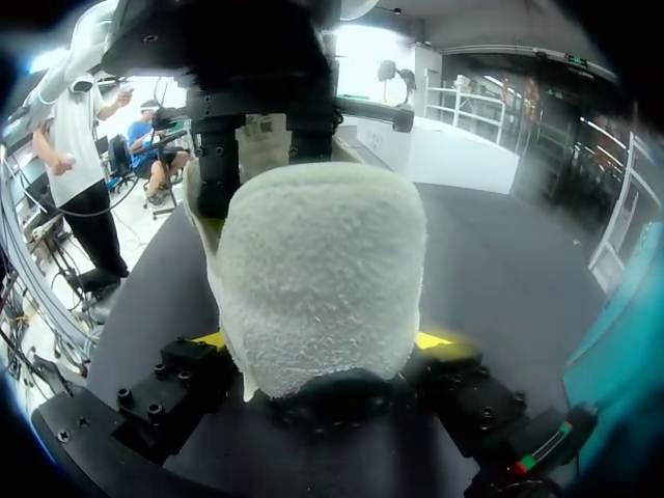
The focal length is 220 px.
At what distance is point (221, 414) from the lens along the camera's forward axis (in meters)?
0.09

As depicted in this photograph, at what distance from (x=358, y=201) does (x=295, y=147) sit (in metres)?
0.06

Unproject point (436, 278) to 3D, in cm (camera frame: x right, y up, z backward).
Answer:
(9.6, -2.3, -17.2)

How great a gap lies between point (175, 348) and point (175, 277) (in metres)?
0.14

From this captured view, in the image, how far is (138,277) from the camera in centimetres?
16.5

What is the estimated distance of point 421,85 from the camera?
3.39 meters

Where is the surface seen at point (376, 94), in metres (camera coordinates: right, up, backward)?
(1.035, 3.178, -3.519)

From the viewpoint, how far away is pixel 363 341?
0.06 metres

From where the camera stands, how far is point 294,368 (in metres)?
0.06

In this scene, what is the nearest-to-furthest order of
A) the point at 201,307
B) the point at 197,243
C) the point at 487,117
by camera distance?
the point at 201,307 → the point at 197,243 → the point at 487,117

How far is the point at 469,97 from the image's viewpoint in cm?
247.8

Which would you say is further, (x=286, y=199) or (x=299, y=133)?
(x=299, y=133)

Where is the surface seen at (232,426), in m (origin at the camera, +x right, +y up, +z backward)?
(-0.050, -0.095, -0.083)

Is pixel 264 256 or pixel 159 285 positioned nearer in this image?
pixel 264 256

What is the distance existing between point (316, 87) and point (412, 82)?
16.835ft

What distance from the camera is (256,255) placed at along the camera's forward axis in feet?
0.19

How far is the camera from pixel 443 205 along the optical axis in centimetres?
28.0

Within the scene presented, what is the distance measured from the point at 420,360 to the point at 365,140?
57.5cm

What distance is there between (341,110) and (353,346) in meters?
0.10

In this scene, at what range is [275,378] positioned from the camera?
60mm

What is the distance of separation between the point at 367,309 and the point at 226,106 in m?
0.10

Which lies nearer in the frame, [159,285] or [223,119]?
[223,119]

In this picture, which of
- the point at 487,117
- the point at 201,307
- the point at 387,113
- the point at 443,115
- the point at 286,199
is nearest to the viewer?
the point at 286,199
